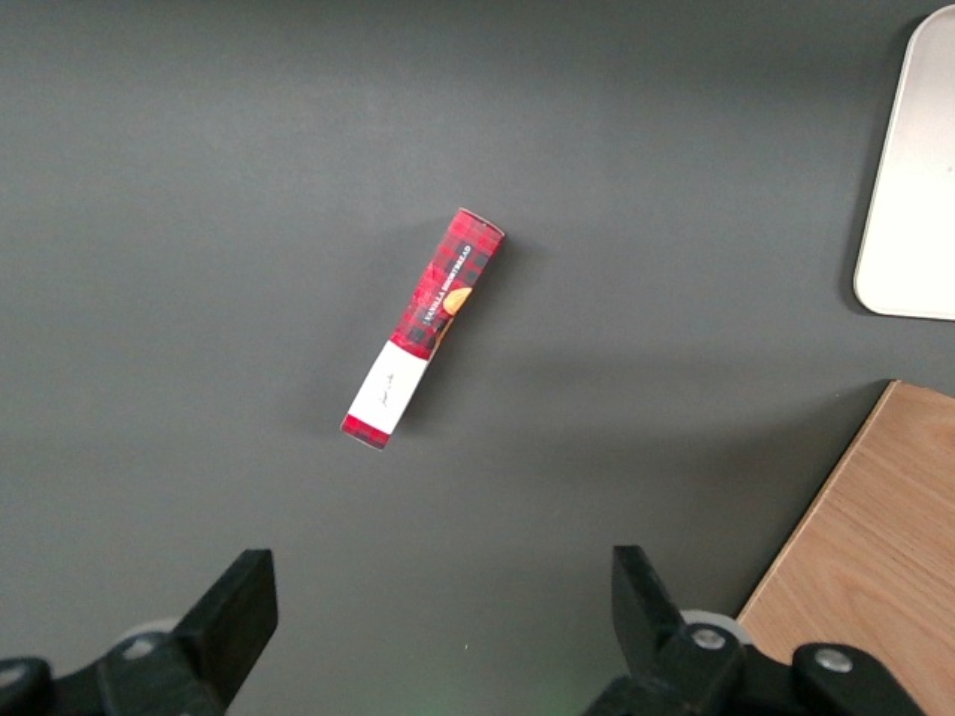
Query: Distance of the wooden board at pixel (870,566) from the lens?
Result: Roughly 515 millimeters
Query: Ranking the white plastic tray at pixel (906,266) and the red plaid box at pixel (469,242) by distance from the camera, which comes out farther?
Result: The white plastic tray
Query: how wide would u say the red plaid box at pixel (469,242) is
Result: Roughly 36 millimeters
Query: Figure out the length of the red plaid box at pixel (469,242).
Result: Roughly 212 millimeters
